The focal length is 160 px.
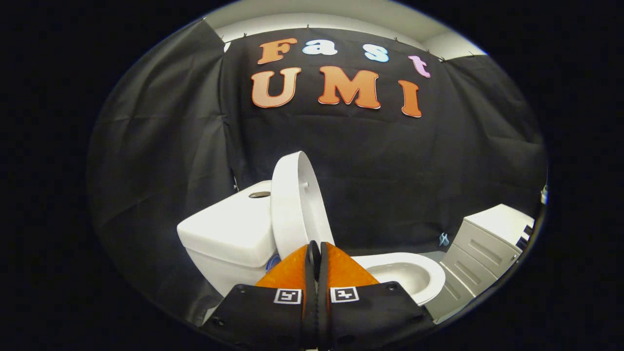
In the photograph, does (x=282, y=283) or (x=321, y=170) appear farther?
(x=321, y=170)

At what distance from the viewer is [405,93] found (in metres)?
0.79

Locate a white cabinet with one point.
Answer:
(479, 248)

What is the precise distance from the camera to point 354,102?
0.82 m

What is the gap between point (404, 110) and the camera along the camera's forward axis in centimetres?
82.6

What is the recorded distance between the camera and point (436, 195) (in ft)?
3.20

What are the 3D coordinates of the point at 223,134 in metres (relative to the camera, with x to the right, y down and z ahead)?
(-0.611, -0.353, 0.868)

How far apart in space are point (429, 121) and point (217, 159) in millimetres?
1439

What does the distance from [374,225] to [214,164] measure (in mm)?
1155

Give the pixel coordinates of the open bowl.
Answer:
(429, 288)

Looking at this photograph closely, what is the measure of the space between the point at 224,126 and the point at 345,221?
107.2 centimetres

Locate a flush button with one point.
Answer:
[260, 195]

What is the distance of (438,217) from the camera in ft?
3.37

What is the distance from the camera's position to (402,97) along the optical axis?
0.80 m

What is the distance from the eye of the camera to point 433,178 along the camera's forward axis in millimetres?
942

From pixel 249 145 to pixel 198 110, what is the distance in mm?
445

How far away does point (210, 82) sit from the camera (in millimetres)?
672

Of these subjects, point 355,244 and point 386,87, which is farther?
point 355,244

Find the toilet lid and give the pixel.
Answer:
(294,204)

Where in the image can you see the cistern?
(228,229)

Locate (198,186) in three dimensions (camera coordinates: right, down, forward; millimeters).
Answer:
(-693, 29, 742)
